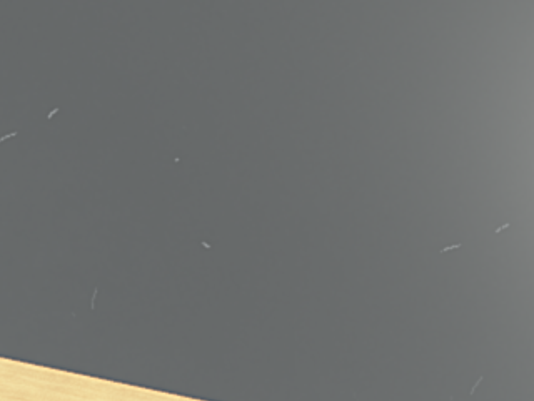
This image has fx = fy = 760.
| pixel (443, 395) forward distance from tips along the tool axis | 16 centimetres |
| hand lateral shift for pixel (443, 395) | Right: 10 centimetres |
